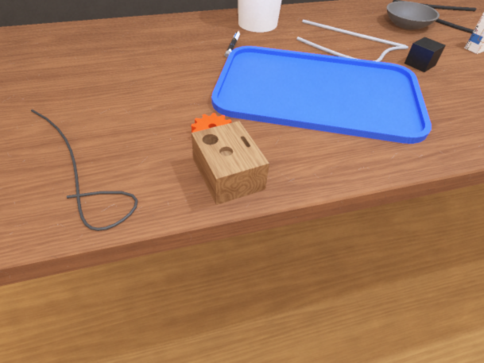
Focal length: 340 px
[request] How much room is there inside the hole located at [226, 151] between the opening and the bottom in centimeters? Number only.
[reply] 0.6
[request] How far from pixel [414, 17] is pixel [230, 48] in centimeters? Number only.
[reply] 38.7
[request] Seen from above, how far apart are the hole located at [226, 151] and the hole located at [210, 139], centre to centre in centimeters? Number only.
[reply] 2.4
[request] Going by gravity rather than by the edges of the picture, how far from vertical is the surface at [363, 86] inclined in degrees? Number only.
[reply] 90
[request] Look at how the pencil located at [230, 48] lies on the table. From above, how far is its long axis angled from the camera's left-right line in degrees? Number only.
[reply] 78
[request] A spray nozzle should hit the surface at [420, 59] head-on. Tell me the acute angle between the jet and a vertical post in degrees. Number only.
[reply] 90
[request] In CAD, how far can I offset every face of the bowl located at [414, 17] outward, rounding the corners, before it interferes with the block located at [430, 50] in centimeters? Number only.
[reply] 8.4
